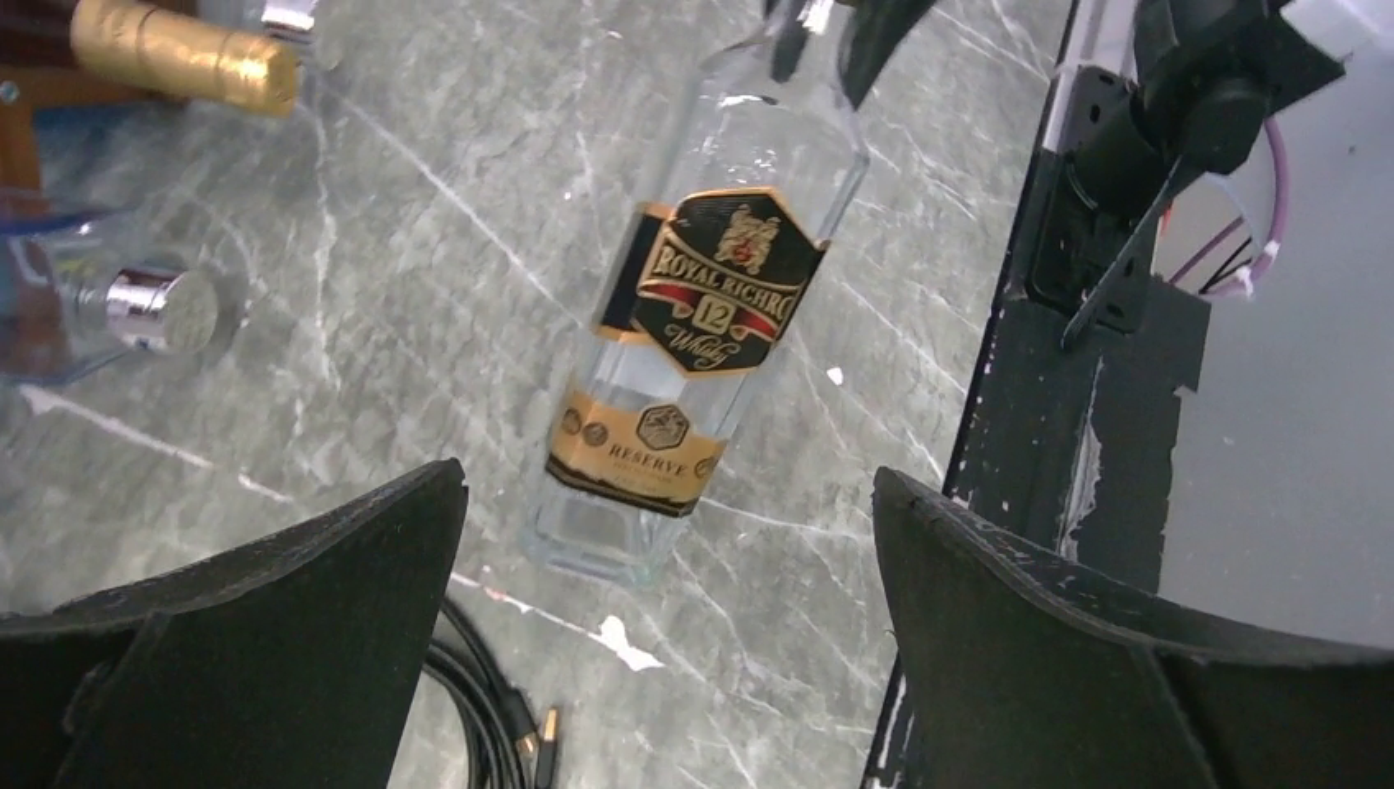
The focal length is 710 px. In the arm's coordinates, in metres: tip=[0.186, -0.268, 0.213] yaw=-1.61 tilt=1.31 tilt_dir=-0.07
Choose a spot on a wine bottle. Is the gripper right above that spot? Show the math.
Wine bottle: at (104, 299)
Going straight down, the gripper lands at: (633, 609)
Offset right in the picture ≈ -0.208 m
Offset up in the picture ≈ 0.095 m
Picture right, in the arm's axes = (cos(yaw), sin(yaw)) = (cos(-1.61), sin(-1.61)) = (-0.039, -0.999)
Picture up, in the arm's axes = (-sin(yaw), cos(yaw)) = (0.999, -0.039)
Move = offset right · picture right + offset up · picture up = -0.208 · (-0.039, -0.999) + 0.095 · (0.999, -0.039) = (0.103, 0.204) m
New position = tip + move = (0.186, -0.268) + (0.103, 0.204) = (0.289, -0.064) m
Length of the move = √(0.103² + 0.204²) = 0.229 m
Lined up (within 0.02 m)? 0.229 ≥ 0.02, so no
